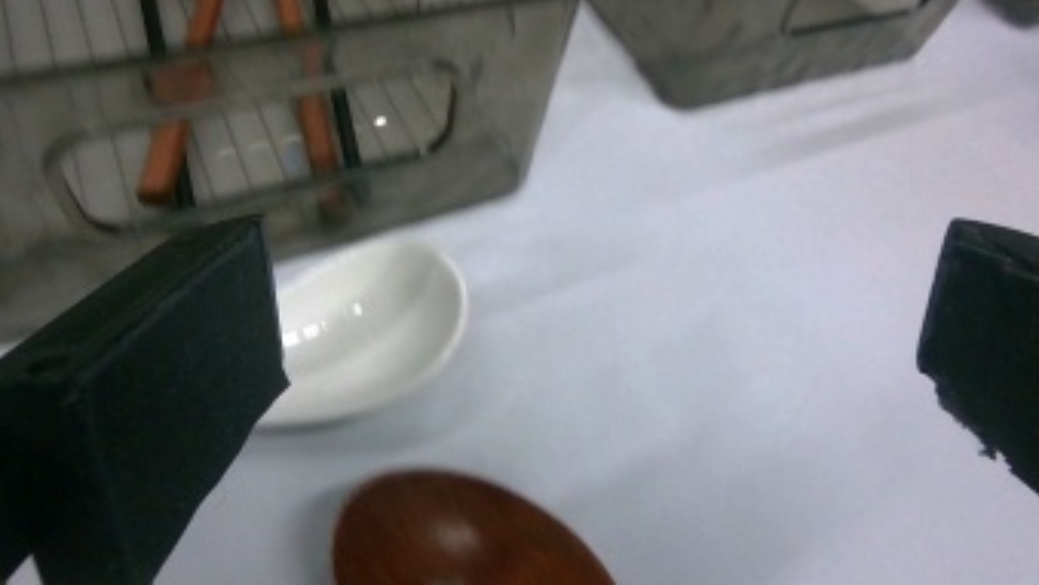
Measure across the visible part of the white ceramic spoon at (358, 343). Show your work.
True span ≈ 4.0 cm
Edge pixels: (337, 254), (375, 409)
Span in the image = √((375 - 337)² + (409 - 254)²) = 160 px
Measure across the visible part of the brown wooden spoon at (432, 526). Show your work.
True span ≈ 4.8 cm
Edge pixels: (335, 526), (565, 526)
Span in the image = 565 - 335 = 230 px
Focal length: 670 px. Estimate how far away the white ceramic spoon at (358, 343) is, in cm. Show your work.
Depth = focal length × true span / span in the image = 670 × 4.0 / 160 = 16.8 cm
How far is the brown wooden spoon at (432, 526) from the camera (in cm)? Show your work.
Depth = focal length × true span / span in the image = 670 × 4.8 / 230 = 14.0 cm
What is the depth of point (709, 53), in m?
0.234
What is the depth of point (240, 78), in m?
0.126
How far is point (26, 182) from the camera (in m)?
0.123
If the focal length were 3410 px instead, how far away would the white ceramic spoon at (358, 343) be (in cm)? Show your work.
Depth = focal length × true span / span in the image = 3410 × 4.0 / 160 = 85.2 cm
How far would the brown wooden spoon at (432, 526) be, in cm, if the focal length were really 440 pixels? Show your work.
Depth = focal length × true span / span in the image = 440 × 4.8 / 230 = 9.2 cm
